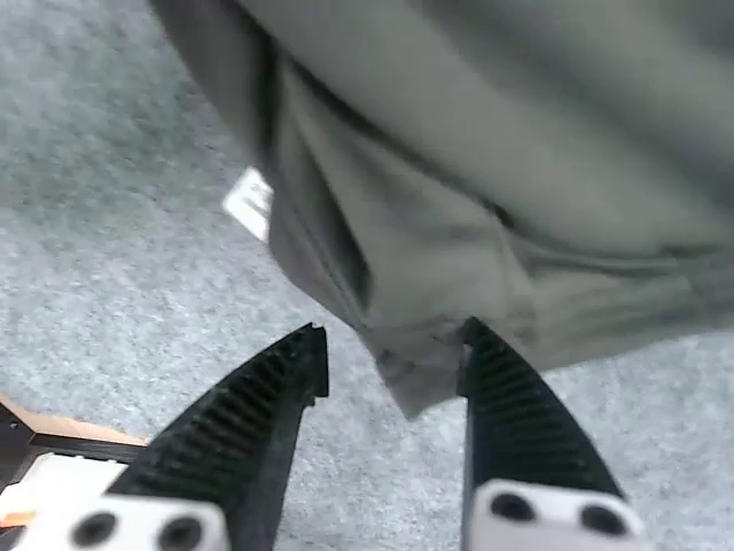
What is the distance between pixel column 139, row 167 and pixel column 728, row 338, measured point to point?
a. 0.13 metres
b. 0.19 metres
c. 0.09 metres

b

What is the distance between pixel column 241, row 208 and pixel column 99, row 465, measured point to point?
a. 0.28 metres
b. 0.15 metres
c. 0.08 metres

b

What is the distance between pixel column 86, row 35 and pixel column 648, row 327, measured point to point?
a. 0.18 metres
b. 0.36 metres

a

Please tell me the depth of pixel column 648, row 327 as seen from the camera.
a. 0.10 metres
b. 0.16 metres
c. 0.06 metres

b

From the camera, how far is pixel column 241, row 208?
a. 0.16 metres
b. 0.10 metres

a

Pixel column 18, row 333 vs pixel column 86, row 35, which is nearer the lens?
a. pixel column 18, row 333
b. pixel column 86, row 35

b

